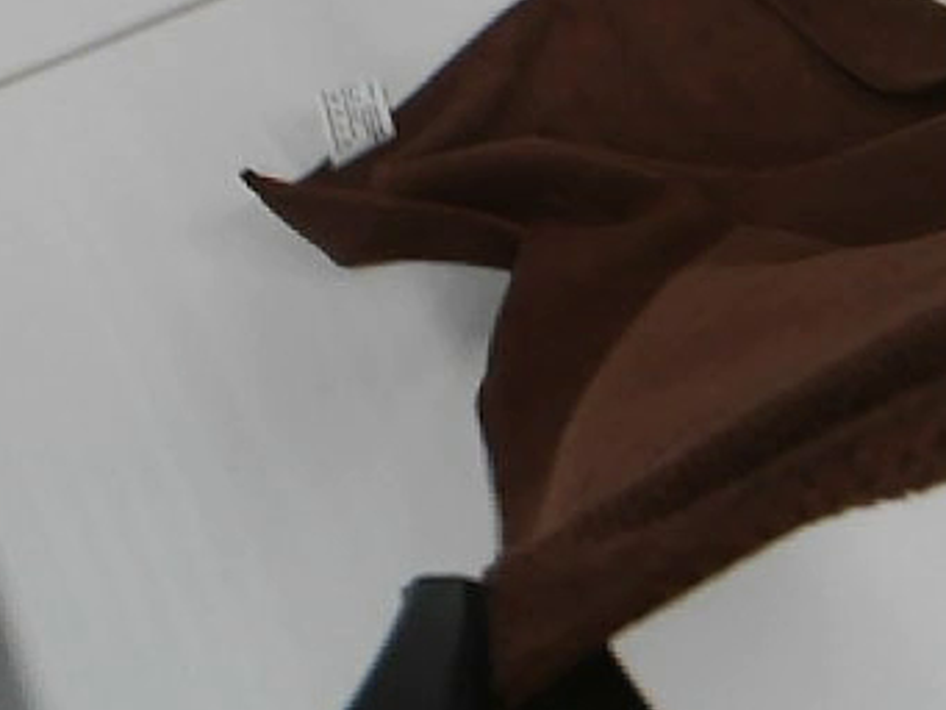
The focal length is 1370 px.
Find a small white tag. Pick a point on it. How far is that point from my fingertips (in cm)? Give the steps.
Where the fingertips would meet: pixel (482, 676), depth ≈ 12.1 cm
Small white tag: pixel (353, 120), depth ≈ 53.6 cm
Forward = object depth - fingertip depth = 53.6 - 12.1 = 41.5 cm
Right of the fingertips ≈ -5.1 cm
Down from the fingertips ≈ -10.9 cm
Straight-line distance = √(forward² + right² + down²) = √(41.5² + (-5.1)² + (-10.9)²) = 43.2 cm
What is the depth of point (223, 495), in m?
0.494
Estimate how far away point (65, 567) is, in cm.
48.7
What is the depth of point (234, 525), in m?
0.490
